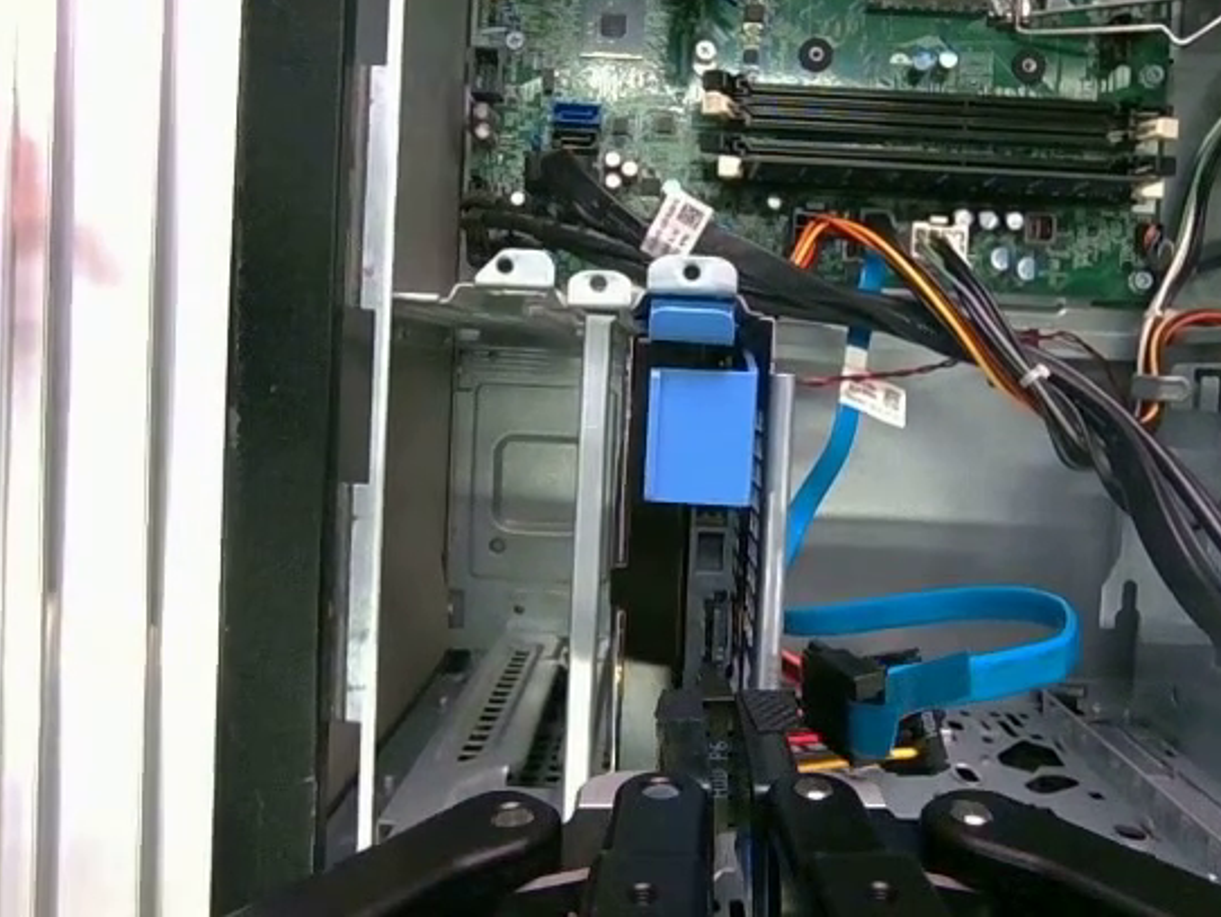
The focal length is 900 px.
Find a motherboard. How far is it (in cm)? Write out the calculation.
Pixel: (762, 21)
Endpoints: (475, 42), (1170, 71)
Apparent span = √((1170 − 475)² + (71 − 42)²) = 696 px
Real span ≈ 24.4 cm
Depth = focal length × real span / apparent span = 900 × 24.4 / 696 = 31.6 cm
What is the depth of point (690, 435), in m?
0.174
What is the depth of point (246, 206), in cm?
15.7
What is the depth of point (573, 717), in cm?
17.9
